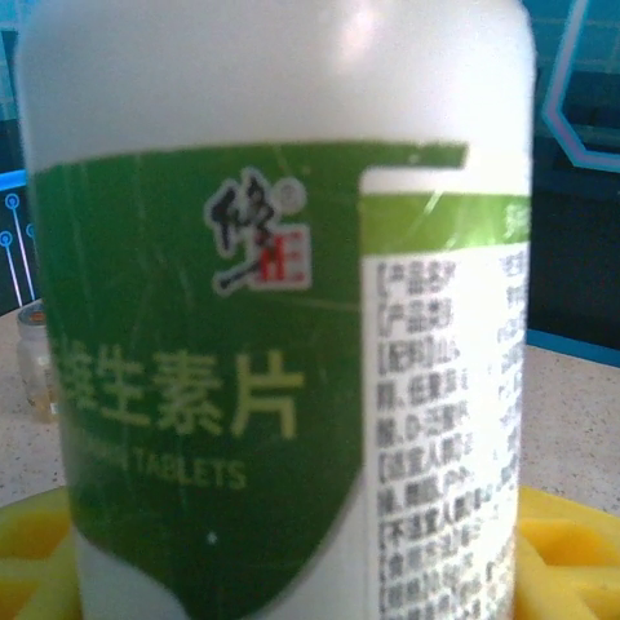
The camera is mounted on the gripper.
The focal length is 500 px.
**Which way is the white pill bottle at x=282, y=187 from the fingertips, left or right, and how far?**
2 millimetres to the left

